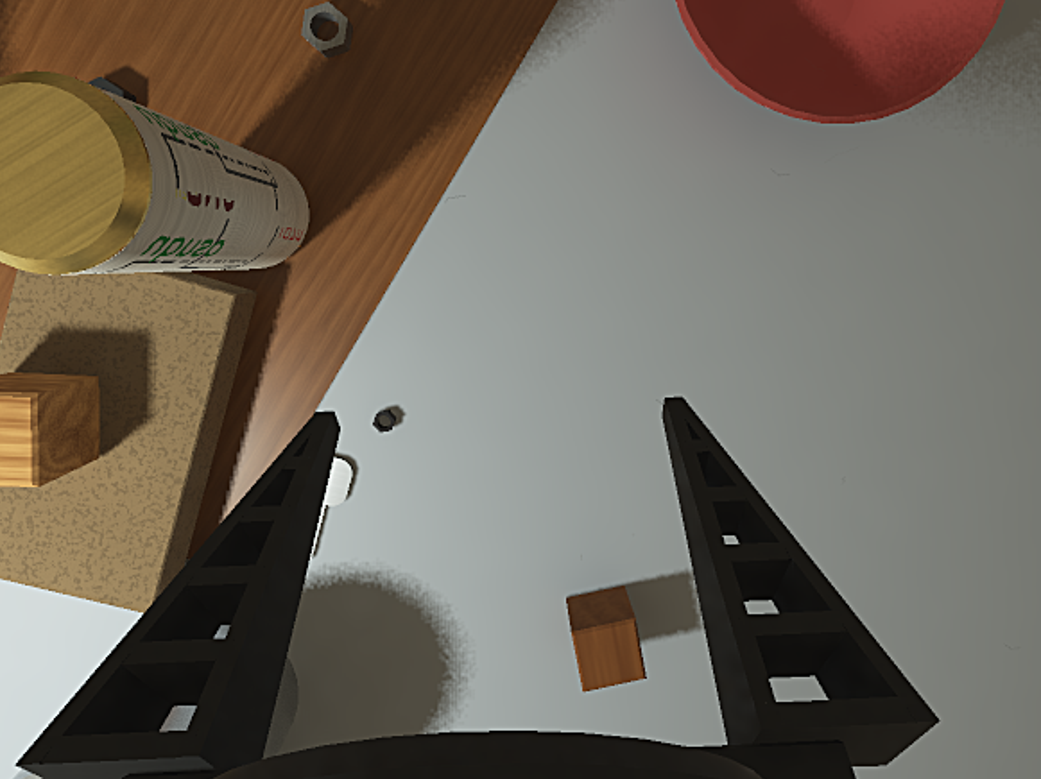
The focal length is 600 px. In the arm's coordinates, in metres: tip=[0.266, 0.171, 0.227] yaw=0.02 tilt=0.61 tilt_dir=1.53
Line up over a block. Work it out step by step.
Block: at (17, 428)
Spot straight below the gripper: (507, 329)
Offset right in the picture: about -0.189 m
Offset up in the picture: about -0.023 m
Picture right, in the arm's axes = (cos(yaw), sin(yaw)) = (cos(0.02), sin(0.02)) = (1.000, 0.020)
Picture up, in the arm's axes = (-sin(yaw), cos(yaw)) = (-0.020, 1.000)
Move = offset right * picture right + offset up * picture up = -0.189 * (1.000, 0.020) + (-0.023) * (-0.020, 1.000) = (-0.189, -0.027) m
New position = tip + move = (0.266, 0.171) + (-0.189, -0.027) = (0.077, 0.144) m
Distance to move = sqrt((-0.189)^2 + (-0.027)^2) = 0.191 m
Already lined up (within 0.02 m)? 0.191 >= 0.02, so no
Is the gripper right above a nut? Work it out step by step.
Nut: at (380, 427)
Spot straight below the gripper: (507, 329)
Offset right in the picture: about -0.065 m
Offset up in the picture: about -0.046 m
Picture right, in the arm's axes = (cos(yaw), sin(yaw)) = (cos(0.02), sin(0.02)) = (1.000, 0.020)
Picture up, in the arm's axes = (-sin(yaw), cos(yaw)) = (-0.020, 1.000)
Move = offset right * picture right + offset up * picture up = -0.065 * (1.000, 0.020) + (-0.046) * (-0.020, 1.000) = (-0.064, -0.047) m
New position = tip + move = (0.266, 0.171) + (-0.064, -0.047) = (0.202, 0.124) m
Distance to move = sqrt((-0.064)^2 + (-0.047)^2) = 0.079 m
Lined up (within 0.02 m)? 0.079 >= 0.02, so no
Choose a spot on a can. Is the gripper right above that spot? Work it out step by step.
Can: at (110, 185)
Spot straight below the gripper: (507, 329)
Offset right in the picture: about -0.099 m
Offset up in the picture: about 0.058 m
Picture right, in the arm's axes = (cos(yaw), sin(yaw)) = (cos(0.02), sin(0.02)) = (1.000, 0.020)
Picture up, in the arm's axes = (-sin(yaw), cos(yaw)) = (-0.020, 1.000)
Move = offset right * picture right + offset up * picture up = -0.099 * (1.000, 0.020) + 0.058 * (-0.020, 1.000) = (-0.100, 0.056) m
New position = tip + move = (0.266, 0.171) + (-0.100, 0.056) = (0.166, 0.227) m
Distance to move = sqrt((-0.100)^2 + 0.056^2) = 0.115 m
Lined up (within 0.02 m)? 0.115 >= 0.02, so no
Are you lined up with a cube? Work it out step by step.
Cube: at (606, 638)
Spot straight below the gripper: (507, 329)
Offset right in the picture: about 0.041 m
Offset up in the picture: about -0.147 m
Picture right, in the arm's axes = (cos(yaw), sin(yaw)) = (cos(0.02), sin(0.02)) = (1.000, 0.020)
Picture up, in the arm's axes = (-sin(yaw), cos(yaw)) = (-0.020, 1.000)
Move = offset right * picture right + offset up * picture up = 0.041 * (1.000, 0.020) + (-0.147) * (-0.020, 1.000) = (0.044, -0.146) m
New position = tip + move = (0.266, 0.171) + (0.044, -0.146) = (0.310, 0.025) m
Distance to move = sqrt(0.044^2 + (-0.146)^2) = 0.152 m
Lined up (within 0.02 m)? 0.152 >= 0.02, so no
